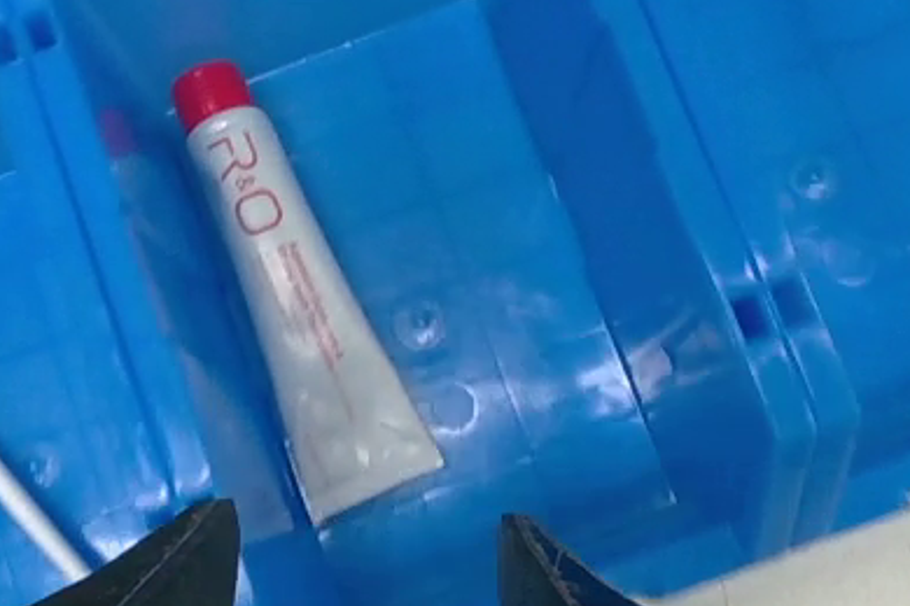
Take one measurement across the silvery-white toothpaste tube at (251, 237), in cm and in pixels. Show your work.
Actual size: about 15.6 cm
Endpoints: (176, 85), (379, 492)
Apparent size = sqrt((379 - 176)^2 + (492 - 85)^2) = 455 px
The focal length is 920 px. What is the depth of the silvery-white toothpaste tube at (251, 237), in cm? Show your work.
Distance = focal length * actual size / apparent size = 920 * 15.6 / 455 = 31.5 cm
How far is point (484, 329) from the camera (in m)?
0.329
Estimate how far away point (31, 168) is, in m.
0.233
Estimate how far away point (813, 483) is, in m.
0.236
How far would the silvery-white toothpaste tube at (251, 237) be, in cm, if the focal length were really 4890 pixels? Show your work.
Distance = focal length * actual size / apparent size = 4890 * 15.6 / 455 = 167.7 cm
